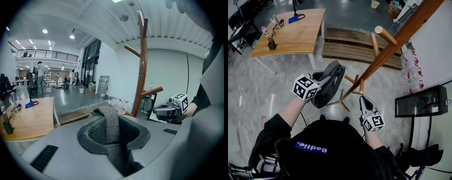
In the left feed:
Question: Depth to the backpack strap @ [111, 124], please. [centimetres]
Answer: 8.6 centimetres.

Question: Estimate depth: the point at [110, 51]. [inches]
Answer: 92.8 inches.

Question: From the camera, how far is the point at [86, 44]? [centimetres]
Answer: 379.4 centimetres.

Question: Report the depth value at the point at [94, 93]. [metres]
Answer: 3.075 metres.

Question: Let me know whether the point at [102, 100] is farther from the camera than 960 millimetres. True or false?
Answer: True.

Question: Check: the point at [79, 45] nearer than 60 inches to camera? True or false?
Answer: False.

